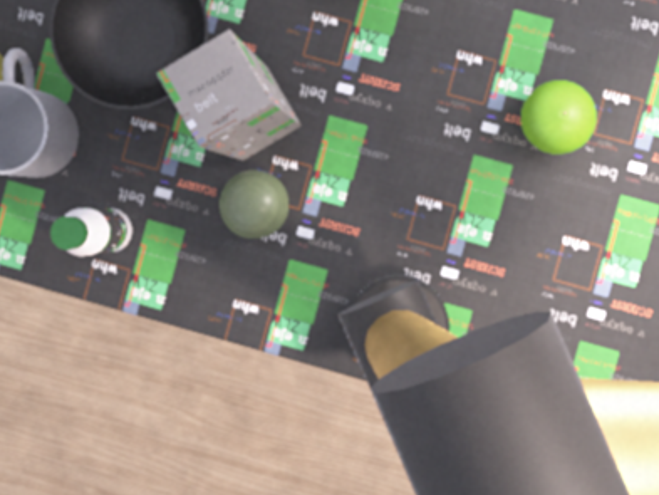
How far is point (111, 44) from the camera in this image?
970 millimetres

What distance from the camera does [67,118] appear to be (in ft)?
3.139

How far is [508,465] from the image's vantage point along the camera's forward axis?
0.335 m

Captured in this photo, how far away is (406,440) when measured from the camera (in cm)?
35.4

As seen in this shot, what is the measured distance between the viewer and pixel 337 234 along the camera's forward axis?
3.157ft

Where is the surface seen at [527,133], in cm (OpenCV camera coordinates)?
(18.9, -10.9, 90.4)

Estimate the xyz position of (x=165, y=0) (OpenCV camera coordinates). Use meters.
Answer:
(-0.165, -0.248, 0.961)

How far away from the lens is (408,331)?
614mm

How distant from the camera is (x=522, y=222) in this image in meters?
0.946

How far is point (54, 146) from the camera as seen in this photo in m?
0.924

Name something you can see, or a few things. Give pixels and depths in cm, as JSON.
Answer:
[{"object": "bowl", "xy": [126, 26], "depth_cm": 96.8}, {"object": "mug", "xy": [15, 126], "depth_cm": 98.2}, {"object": "box", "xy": [228, 98], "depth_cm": 76.1}]
